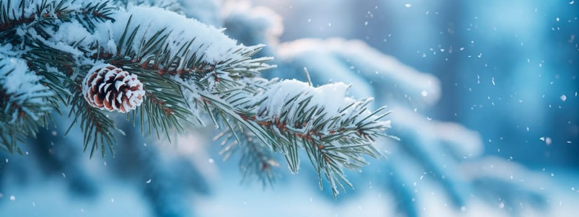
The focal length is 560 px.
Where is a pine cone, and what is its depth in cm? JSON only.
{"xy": [112, 88], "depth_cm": 45.0}
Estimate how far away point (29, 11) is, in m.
0.47
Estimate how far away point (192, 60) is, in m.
0.47
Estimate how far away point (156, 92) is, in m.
0.48
